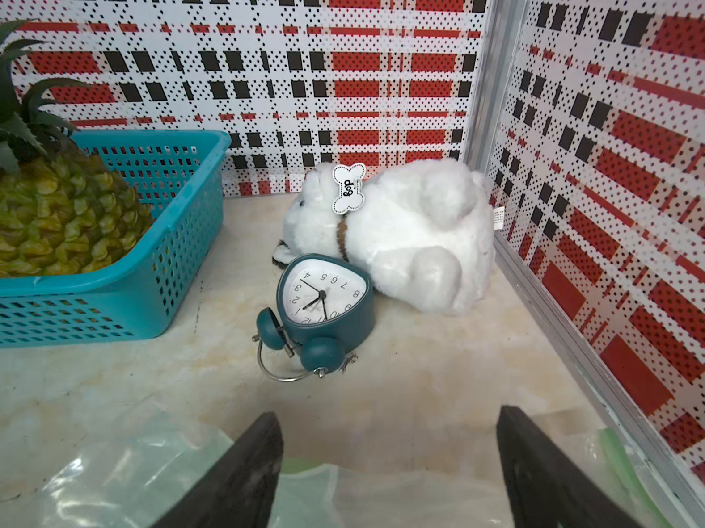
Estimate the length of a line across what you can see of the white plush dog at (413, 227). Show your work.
Physical size ≈ 21.1 cm
Edge pixels: (301, 190), (494, 254)
Apparent size = √((494 - 301)² + (254 - 190)²) = 203 px
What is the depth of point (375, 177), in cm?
30.1
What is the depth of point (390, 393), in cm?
26.2
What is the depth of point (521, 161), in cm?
44.5
